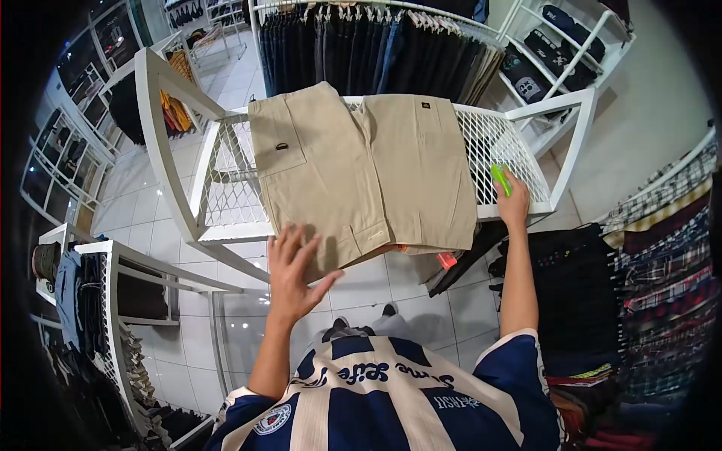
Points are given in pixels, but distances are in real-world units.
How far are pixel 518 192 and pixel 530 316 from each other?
27.1cm

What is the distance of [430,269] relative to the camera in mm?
946

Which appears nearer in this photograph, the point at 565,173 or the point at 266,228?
the point at 266,228

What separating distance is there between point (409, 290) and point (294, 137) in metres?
1.25

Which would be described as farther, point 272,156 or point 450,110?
point 450,110

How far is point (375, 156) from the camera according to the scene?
499mm

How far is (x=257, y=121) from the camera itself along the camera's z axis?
0.50 metres

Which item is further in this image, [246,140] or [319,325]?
[319,325]

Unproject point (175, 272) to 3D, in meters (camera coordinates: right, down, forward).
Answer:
(-1.474, 0.360, 1.214)

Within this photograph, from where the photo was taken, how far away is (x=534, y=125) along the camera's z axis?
4.425 ft

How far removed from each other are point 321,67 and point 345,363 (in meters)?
1.34

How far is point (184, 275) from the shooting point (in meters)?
1.23

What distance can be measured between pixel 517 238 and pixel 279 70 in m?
1.32

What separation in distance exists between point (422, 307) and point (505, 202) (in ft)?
3.77

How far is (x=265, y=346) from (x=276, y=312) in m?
0.07

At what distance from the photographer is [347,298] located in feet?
4.72

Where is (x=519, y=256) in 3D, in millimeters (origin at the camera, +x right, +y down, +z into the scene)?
(297, 66, 404)

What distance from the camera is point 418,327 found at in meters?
1.40

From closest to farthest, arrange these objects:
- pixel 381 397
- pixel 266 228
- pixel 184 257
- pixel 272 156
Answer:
pixel 381 397
pixel 266 228
pixel 272 156
pixel 184 257

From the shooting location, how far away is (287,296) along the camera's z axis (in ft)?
1.14

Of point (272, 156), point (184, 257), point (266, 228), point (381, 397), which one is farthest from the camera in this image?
point (184, 257)

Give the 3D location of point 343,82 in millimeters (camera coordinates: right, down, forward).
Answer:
(-181, -830, 1166)

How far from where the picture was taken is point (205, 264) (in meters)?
1.31
